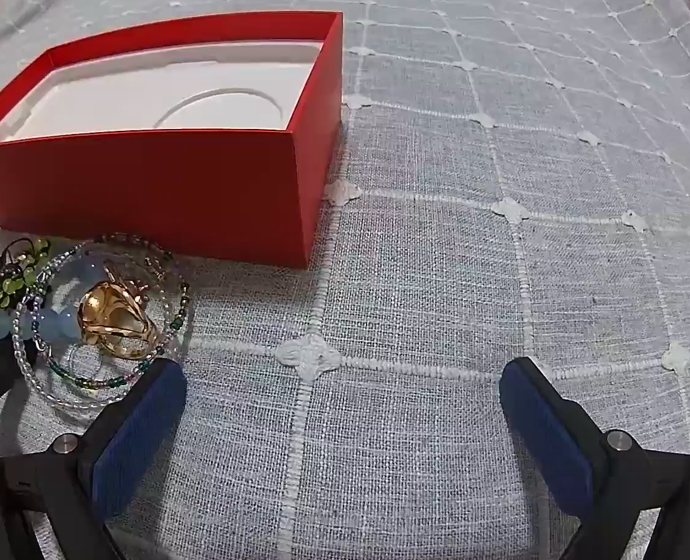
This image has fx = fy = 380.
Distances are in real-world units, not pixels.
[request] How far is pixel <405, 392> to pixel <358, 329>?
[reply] roughly 2.6 centimeters
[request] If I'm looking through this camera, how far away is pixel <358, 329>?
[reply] Close to 12.1 centimeters.
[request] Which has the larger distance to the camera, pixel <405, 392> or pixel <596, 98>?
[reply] Pixel <596, 98> is more distant.
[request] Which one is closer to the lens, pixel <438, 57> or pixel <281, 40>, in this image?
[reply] Pixel <281, 40> sits closer.
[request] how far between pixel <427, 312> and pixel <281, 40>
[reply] Just about 13.6 centimeters.
